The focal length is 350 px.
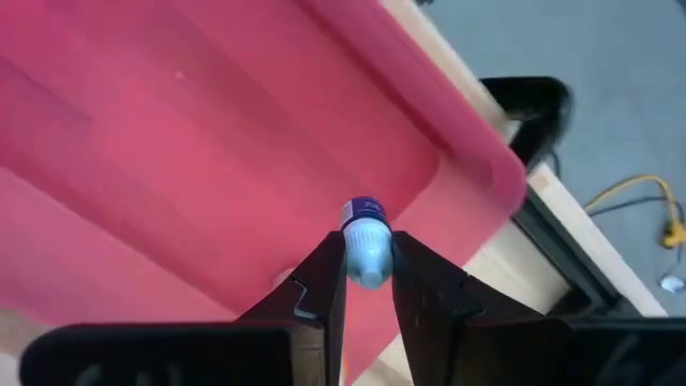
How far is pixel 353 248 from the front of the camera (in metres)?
0.104

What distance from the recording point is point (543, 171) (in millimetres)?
242

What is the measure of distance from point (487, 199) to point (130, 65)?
0.204 m

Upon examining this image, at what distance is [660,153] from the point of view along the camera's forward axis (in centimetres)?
133.0

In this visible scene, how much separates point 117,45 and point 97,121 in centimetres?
4.1

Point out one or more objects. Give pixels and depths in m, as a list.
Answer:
- blue label [368, 209]: 0.119 m

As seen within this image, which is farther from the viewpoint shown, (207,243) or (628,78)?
(628,78)

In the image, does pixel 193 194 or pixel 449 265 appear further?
pixel 193 194

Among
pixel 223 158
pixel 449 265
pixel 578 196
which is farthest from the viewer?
pixel 578 196

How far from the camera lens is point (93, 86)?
18.0 cm

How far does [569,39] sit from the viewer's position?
1158 mm

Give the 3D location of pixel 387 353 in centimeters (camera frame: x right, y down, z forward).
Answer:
(3.4, 12.0, 25.7)

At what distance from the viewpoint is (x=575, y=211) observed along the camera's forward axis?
0.830 ft

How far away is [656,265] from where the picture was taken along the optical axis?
1.461 metres

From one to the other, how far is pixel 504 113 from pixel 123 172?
9.18 inches

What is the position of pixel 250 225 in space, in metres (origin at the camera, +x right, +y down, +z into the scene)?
(-0.056, 0.021, 0.214)

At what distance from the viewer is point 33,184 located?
0.186 metres

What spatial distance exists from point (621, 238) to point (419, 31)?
64.60 inches
